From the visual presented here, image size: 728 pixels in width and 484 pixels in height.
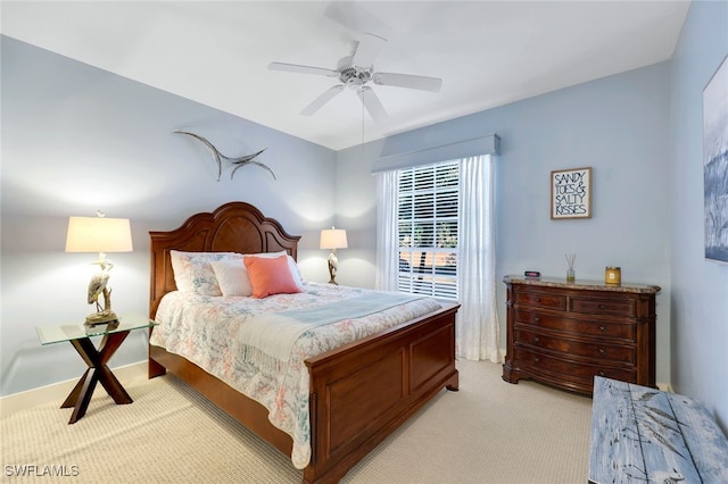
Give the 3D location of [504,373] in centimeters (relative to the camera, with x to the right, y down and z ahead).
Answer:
(133, 124, 298)

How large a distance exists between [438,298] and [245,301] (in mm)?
2348

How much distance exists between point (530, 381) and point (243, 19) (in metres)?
3.78

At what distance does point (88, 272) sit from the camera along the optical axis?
2723 millimetres

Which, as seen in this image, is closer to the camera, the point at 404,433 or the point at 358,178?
the point at 404,433

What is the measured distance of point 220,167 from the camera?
364 cm

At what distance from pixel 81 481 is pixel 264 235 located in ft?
8.93

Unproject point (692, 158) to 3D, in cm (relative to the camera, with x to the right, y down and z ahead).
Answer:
(203, -52, 195)

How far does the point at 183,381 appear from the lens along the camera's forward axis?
8.92 feet

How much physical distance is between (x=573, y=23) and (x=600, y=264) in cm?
201

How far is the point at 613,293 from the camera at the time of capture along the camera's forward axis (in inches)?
96.4

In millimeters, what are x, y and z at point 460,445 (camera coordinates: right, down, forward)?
(613, 1302, 2006)

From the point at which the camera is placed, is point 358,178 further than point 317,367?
Yes

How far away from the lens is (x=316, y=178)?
4.87m

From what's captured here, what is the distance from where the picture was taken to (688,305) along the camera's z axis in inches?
80.3

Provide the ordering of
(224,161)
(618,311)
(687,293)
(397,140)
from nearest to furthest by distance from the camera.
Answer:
(687,293)
(618,311)
(224,161)
(397,140)

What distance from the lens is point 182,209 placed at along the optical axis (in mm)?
3336

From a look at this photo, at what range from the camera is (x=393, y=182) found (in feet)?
14.4

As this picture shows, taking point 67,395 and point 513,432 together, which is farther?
point 67,395

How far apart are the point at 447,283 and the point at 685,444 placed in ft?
9.03

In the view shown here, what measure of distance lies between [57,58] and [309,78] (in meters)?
2.03

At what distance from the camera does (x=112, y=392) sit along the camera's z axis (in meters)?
2.44

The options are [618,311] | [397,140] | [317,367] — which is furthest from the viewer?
[397,140]
